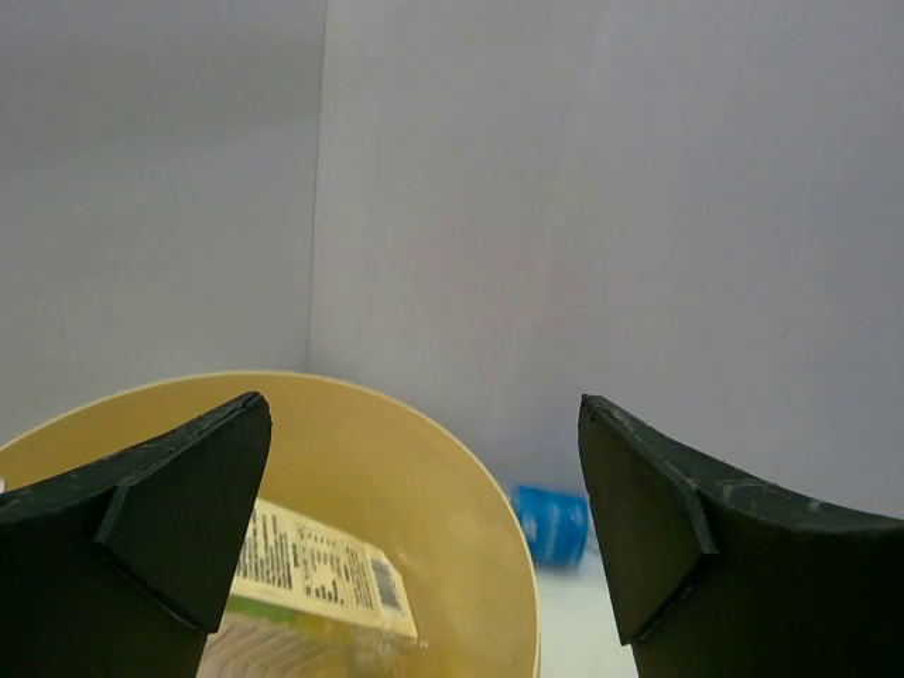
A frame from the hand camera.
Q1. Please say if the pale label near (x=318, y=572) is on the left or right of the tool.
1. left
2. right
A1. 1.

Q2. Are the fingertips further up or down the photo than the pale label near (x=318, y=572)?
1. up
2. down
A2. 1.

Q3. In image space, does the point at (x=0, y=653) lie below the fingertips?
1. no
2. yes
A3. 2.

